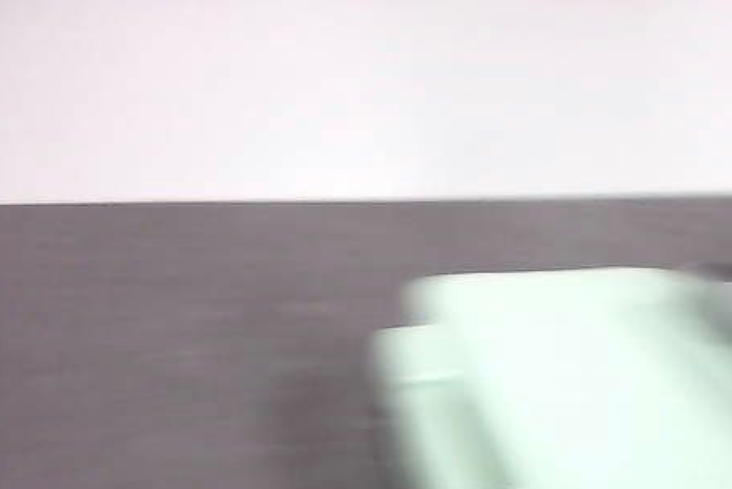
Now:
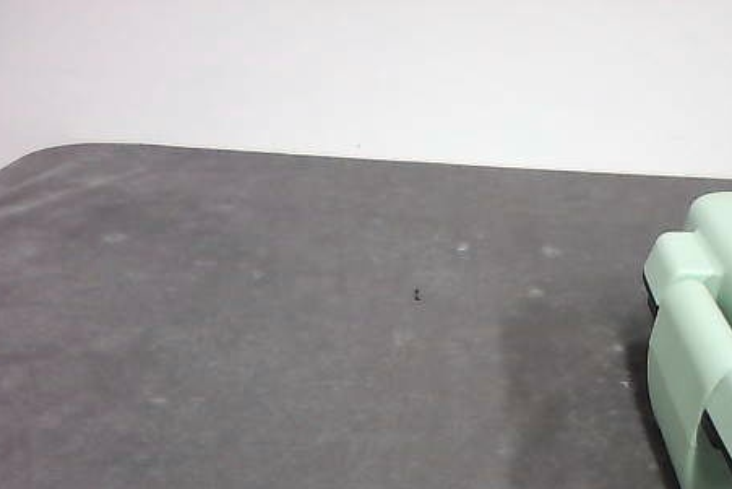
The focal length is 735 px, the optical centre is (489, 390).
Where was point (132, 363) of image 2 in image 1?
out of view
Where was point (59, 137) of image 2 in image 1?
out of view
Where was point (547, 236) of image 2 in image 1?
[312, 290]
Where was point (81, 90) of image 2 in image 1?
out of view
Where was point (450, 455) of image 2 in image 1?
out of view
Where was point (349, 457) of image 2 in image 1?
out of view
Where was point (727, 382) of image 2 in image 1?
out of view
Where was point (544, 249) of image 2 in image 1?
[309, 306]
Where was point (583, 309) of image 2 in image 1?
[350, 377]
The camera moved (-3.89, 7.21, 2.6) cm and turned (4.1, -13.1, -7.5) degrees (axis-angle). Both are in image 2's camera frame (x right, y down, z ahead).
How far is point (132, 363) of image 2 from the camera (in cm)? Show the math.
Same point in image 1: out of view, so can't triangulate
Estimated depth: about 37.2 cm
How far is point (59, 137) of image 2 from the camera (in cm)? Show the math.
Same point in image 1: out of view, so can't triangulate
Estimated depth: about 66.2 cm
